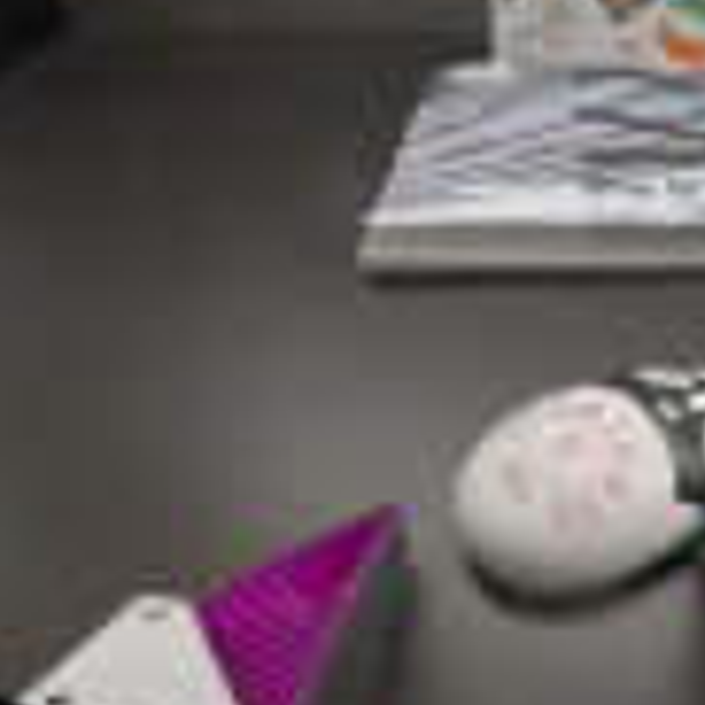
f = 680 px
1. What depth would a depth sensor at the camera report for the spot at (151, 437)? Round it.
Looks like 11 inches.
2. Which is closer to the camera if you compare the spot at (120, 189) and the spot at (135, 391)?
The nearer one is the spot at (135, 391).
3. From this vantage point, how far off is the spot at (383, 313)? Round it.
It's about 12 inches away.
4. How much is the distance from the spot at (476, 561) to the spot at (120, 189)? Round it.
Just about 14 inches.
